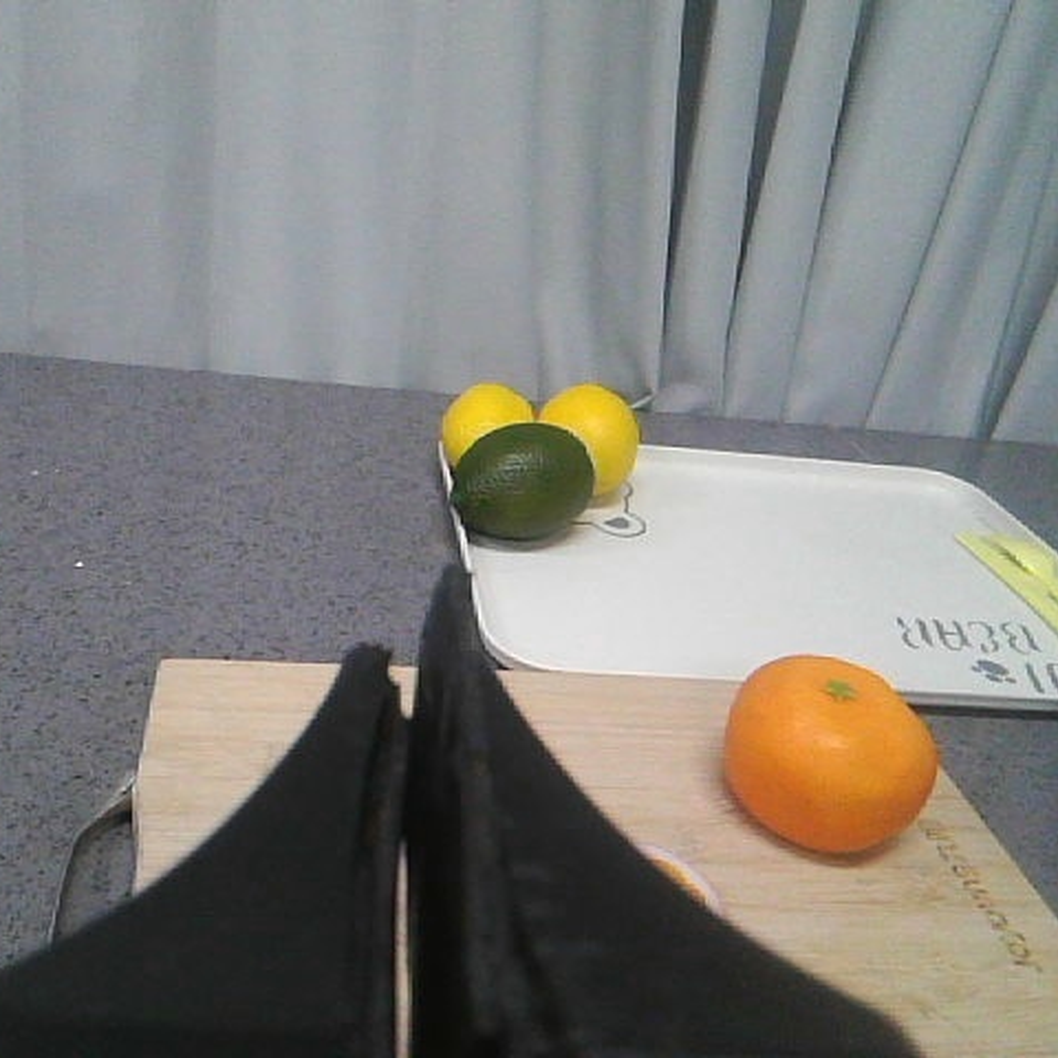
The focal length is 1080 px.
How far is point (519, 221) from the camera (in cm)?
76.5
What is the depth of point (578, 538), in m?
0.63
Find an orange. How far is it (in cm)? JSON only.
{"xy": [829, 754], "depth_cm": 38.6}
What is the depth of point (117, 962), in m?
0.06
